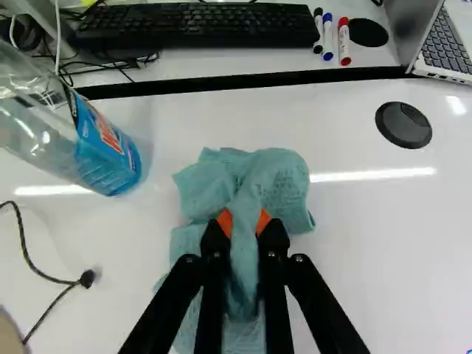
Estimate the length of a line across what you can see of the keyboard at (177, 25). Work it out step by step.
Physical span ≈ 42.7 cm
Endpoints: (78, 27), (314, 24)
Span in pixels = √((314 - 78)² + (27 - 24)²) = 236 px
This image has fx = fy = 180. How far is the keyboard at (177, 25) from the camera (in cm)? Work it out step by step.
Distance = focal length · physical span / span in pixels = 180 · 42.7 / 236 = 32.6 cm
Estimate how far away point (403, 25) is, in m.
0.30
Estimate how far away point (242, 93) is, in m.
0.30
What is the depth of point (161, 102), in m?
0.30
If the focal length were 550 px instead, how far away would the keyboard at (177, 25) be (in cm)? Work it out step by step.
Distance = focal length · physical span / span in pixels = 550 · 42.7 / 236 = 99.5 cm
